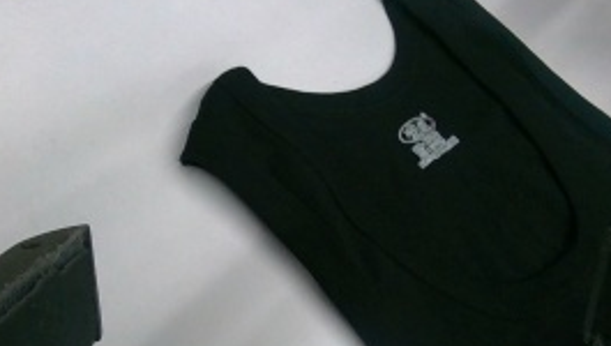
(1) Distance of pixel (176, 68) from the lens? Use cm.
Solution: 22.8 centimetres
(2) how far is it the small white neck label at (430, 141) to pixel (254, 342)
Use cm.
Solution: 12.9 centimetres
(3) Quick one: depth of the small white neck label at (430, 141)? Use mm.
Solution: 245 millimetres
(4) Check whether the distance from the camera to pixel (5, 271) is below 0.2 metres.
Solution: Yes
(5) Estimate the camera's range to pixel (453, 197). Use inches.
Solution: 9.1 inches
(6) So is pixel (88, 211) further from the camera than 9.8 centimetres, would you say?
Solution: Yes
